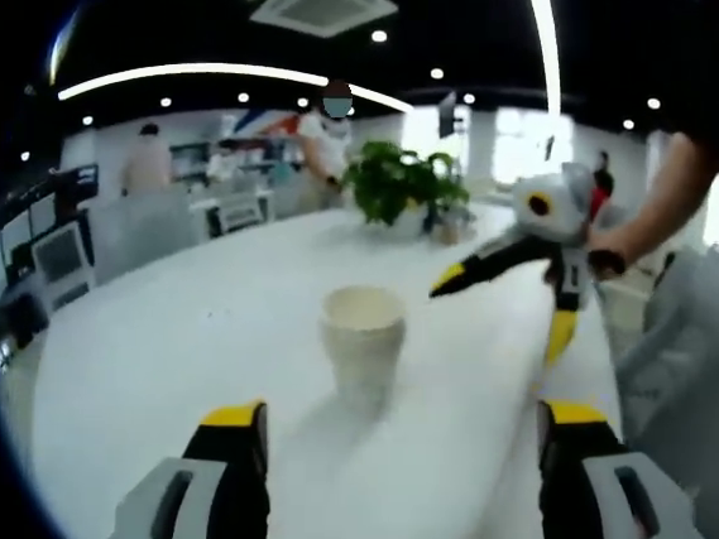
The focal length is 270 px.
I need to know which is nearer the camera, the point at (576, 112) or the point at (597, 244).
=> The point at (597, 244)
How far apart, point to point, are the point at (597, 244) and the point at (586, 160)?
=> Roughly 228.0 in
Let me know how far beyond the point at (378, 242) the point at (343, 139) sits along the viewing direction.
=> Roughly 27.9 in
